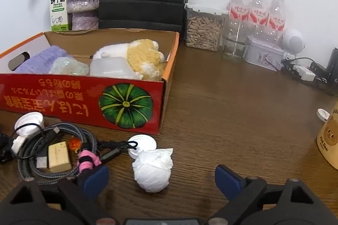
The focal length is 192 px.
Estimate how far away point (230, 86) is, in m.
0.338
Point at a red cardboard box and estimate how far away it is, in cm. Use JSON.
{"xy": [41, 100], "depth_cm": 20.5}
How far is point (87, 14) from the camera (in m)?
0.507
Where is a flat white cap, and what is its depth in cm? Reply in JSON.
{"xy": [142, 143], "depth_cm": 19.7}
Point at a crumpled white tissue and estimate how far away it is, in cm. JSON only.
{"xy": [153, 171], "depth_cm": 15.8}
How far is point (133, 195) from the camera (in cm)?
15.9
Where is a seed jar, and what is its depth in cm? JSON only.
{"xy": [202, 30], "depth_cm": 47.0}
